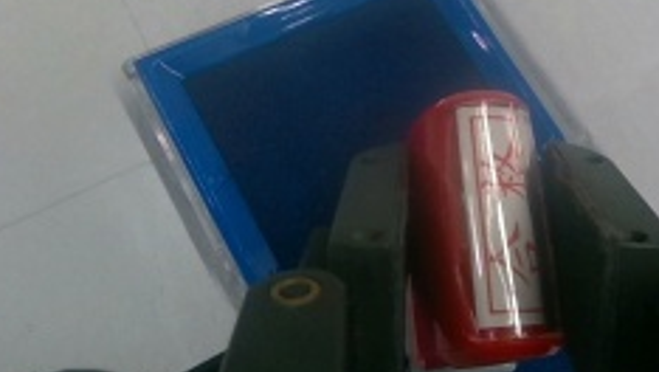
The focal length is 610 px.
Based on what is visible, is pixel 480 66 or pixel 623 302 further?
pixel 480 66

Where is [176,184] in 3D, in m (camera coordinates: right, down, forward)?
(-0.036, -0.001, 0.156)

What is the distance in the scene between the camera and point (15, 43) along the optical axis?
6.60 inches

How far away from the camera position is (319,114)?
0.15 m

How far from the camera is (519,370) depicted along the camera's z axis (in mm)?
132

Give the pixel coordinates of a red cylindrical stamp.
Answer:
(482, 232)

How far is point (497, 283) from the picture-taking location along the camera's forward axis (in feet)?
0.29

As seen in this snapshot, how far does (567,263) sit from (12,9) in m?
0.15

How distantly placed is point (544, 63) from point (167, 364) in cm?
12.6

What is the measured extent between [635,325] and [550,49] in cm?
11.9

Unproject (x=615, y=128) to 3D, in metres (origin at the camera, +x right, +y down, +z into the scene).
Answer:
(0.082, -0.016, 0.164)

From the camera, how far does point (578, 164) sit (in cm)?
8.9

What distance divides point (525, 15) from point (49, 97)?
5.15 inches

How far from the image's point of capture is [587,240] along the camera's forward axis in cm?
7.5

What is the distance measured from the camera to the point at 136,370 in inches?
5.74

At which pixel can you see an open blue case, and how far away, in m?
(291,119), 0.147 m

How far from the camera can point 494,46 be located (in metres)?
0.15

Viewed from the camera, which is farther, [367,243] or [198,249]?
[198,249]

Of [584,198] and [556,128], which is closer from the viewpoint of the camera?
[584,198]
